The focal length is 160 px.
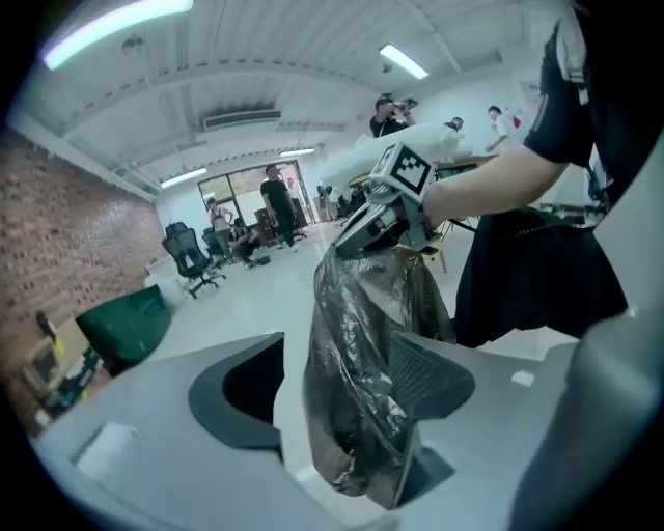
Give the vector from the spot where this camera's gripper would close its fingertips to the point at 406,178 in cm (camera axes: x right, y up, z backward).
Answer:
(8.7, 16.2, -7.2)

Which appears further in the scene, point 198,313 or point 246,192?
point 246,192

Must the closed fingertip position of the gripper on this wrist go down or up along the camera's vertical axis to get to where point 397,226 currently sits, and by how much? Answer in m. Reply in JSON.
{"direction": "up", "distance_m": 0.106}

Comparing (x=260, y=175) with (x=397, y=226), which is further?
(x=260, y=175)

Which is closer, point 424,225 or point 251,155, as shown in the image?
point 424,225

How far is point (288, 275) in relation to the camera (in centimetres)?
179.6

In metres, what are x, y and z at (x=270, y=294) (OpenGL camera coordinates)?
(-0.624, -0.323, -1.452)

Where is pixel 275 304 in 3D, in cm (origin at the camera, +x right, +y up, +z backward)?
(-49.5, -36.7, -125.3)

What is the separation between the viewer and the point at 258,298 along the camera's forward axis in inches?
56.16

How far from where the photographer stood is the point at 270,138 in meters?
3.43

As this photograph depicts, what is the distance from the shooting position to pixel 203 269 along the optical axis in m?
1.96

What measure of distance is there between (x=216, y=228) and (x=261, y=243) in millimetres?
1496

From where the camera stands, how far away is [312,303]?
44.51 inches

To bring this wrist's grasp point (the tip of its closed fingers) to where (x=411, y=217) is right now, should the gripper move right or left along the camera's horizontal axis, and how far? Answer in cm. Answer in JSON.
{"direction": "right", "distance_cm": 10.1}

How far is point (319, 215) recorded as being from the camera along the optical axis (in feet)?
17.36

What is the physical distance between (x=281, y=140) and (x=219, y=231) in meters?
3.11

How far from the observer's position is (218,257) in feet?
12.17

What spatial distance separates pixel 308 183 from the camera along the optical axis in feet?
16.92

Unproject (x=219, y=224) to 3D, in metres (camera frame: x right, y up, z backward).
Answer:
(-2.656, 0.850, -3.112)

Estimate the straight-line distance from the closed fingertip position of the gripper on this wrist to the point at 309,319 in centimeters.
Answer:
92.9

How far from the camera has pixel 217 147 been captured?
2.80 metres

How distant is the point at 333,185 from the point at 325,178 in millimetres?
50

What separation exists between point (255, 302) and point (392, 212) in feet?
4.90

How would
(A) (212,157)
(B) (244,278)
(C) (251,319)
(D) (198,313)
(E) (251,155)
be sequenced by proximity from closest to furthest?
(C) (251,319)
(D) (198,313)
(B) (244,278)
(A) (212,157)
(E) (251,155)

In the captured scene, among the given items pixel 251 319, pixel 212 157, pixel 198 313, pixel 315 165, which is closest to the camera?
pixel 251 319

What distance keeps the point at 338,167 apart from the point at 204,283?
267.9 cm

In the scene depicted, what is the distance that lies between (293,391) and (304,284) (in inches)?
38.74
